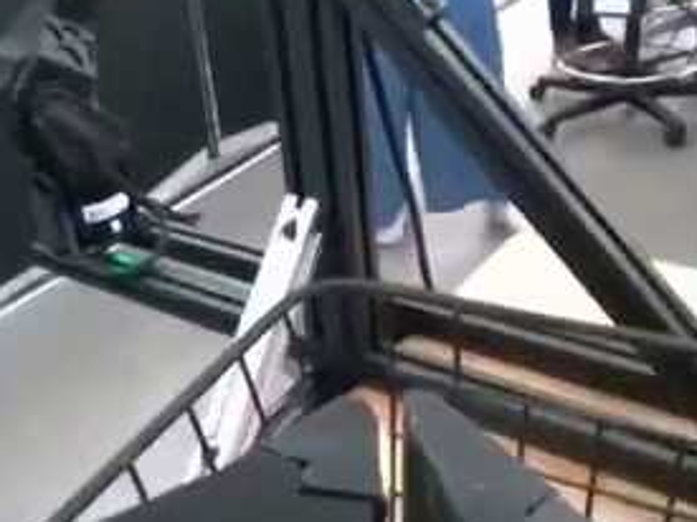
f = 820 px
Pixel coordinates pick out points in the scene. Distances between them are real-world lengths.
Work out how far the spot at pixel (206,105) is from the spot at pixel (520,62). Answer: I get 107.4 centimeters.
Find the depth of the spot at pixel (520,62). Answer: Looks like 285.0 centimeters.
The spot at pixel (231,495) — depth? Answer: Its depth is about 6.3 centimeters.
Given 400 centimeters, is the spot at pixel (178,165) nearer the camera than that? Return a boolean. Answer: True
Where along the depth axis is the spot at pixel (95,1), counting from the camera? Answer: I'd say 54.6 centimeters.
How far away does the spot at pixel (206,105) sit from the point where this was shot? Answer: I'd say 271.4 centimeters.
